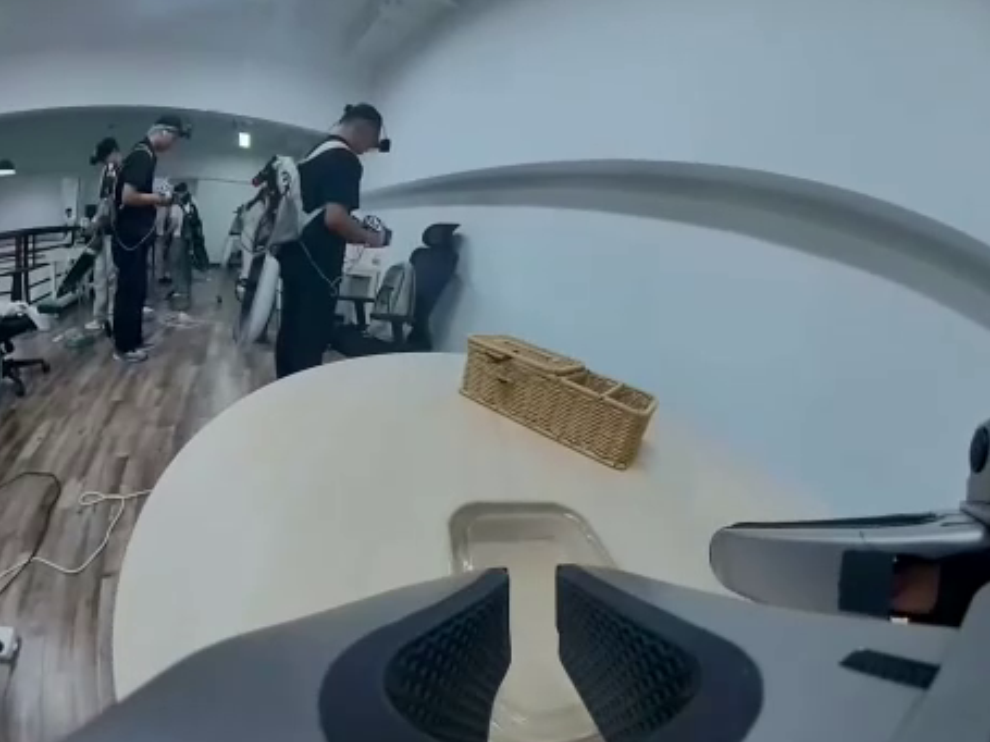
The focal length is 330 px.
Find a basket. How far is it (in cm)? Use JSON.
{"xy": [560, 401], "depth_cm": 45.8}
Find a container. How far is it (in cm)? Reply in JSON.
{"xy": [525, 532], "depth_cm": 24.2}
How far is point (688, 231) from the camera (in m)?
1.022
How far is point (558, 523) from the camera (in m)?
0.251
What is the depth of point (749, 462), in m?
0.593
